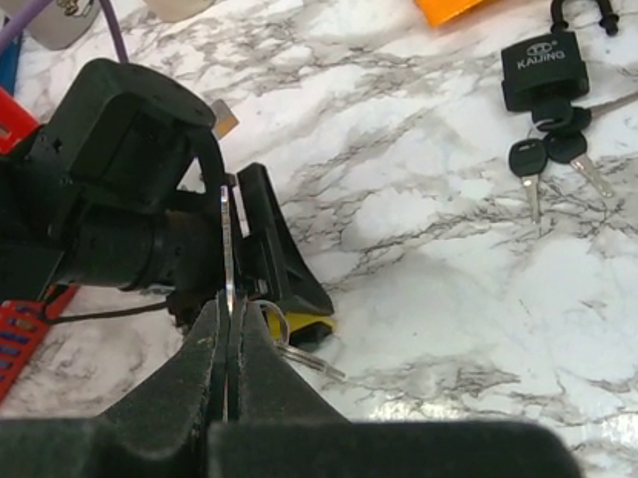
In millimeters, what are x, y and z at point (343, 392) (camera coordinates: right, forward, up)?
(17, 445, -112)

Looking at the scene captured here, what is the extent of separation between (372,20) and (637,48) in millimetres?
222

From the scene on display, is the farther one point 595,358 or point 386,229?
point 386,229

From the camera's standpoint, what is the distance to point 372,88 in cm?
54.0

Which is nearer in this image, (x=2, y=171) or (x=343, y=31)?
(x=2, y=171)

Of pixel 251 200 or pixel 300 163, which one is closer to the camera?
pixel 251 200

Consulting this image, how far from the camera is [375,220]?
489 millimetres

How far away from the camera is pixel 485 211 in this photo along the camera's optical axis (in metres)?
0.46

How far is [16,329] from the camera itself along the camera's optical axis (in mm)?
542

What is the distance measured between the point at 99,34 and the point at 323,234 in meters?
0.46

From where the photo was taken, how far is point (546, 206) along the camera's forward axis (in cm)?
44.0

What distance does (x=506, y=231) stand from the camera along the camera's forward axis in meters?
0.45

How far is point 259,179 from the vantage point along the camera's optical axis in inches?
15.99

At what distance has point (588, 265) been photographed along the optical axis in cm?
41.5

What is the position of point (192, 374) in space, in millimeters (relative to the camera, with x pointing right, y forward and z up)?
(-20, 96, -22)

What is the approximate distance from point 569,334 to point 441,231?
0.11 m

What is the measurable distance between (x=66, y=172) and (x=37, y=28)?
0.58m

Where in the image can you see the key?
(228, 249)
